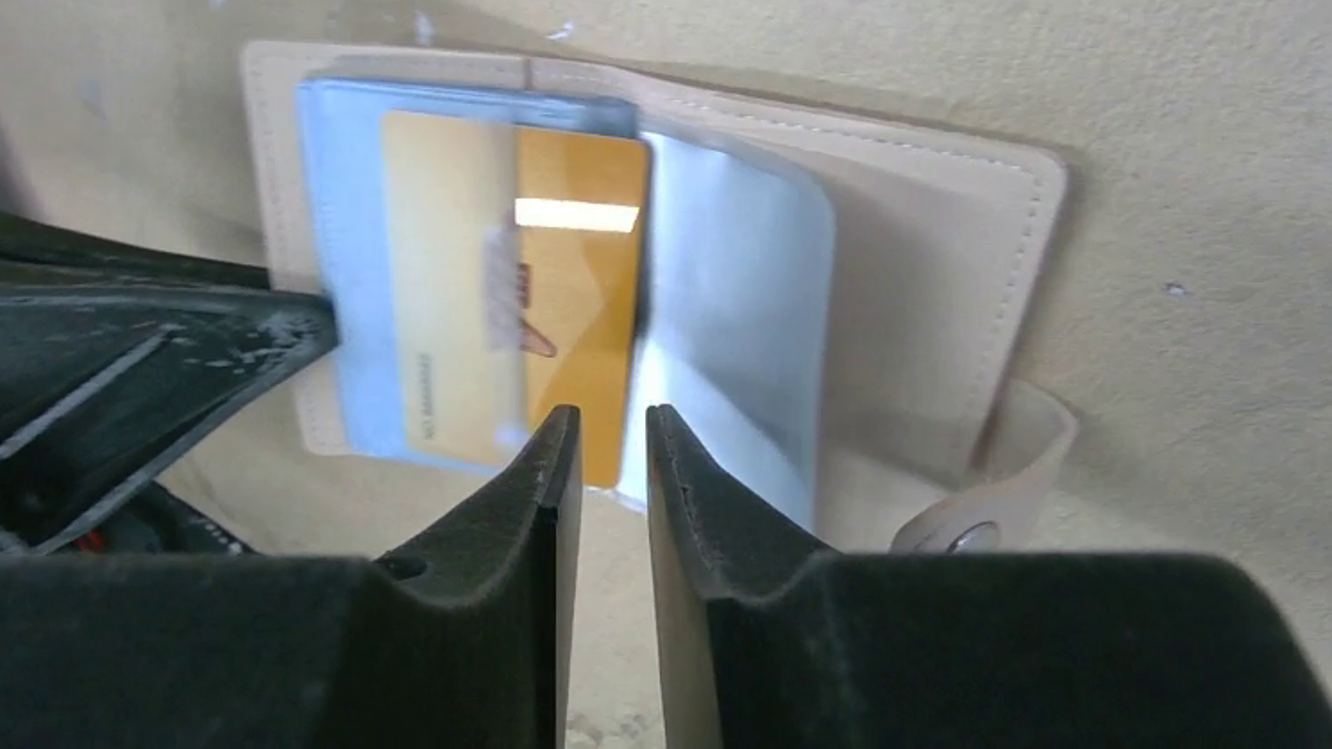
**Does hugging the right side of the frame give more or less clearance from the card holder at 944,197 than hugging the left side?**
less

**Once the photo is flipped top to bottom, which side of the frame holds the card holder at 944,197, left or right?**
right

